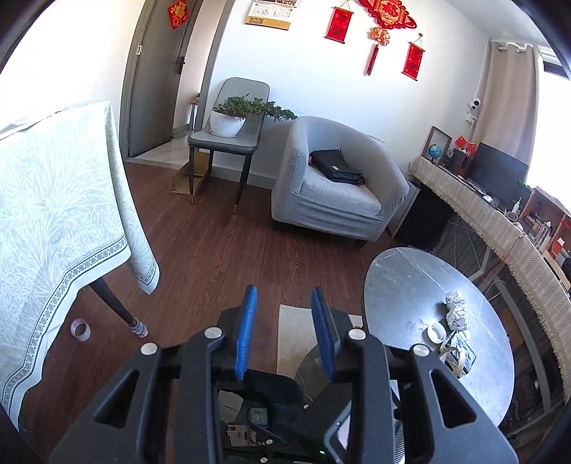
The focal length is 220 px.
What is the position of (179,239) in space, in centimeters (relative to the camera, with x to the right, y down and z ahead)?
(-53.3, 1.4, 103.4)

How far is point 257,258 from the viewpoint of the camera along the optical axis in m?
1.079

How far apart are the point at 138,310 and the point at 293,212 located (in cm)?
87.5

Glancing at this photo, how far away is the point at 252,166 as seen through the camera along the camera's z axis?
5.371ft

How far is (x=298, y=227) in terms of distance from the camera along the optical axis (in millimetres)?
1403

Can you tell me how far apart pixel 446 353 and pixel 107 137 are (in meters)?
0.627

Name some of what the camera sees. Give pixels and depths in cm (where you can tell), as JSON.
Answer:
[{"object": "distant armchair", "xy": [335, 186], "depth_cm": 115.7}, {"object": "tablecloth", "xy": [54, 200]}, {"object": "tabletop", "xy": [403, 286], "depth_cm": 36.3}]

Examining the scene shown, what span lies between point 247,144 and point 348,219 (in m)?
0.704

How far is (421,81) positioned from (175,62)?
7.937 feet

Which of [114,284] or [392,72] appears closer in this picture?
[114,284]

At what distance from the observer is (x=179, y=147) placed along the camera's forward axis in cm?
208.8

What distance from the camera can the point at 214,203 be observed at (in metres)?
1.379

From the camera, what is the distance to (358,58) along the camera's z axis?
3.630 feet

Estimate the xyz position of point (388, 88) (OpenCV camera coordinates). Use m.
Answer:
(0.777, -1.099, 1.220)

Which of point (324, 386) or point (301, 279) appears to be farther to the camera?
point (301, 279)

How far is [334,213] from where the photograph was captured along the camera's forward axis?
1.141 m

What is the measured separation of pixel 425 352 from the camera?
65 mm

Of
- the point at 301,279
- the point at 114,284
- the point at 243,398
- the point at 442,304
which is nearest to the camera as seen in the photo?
the point at 442,304
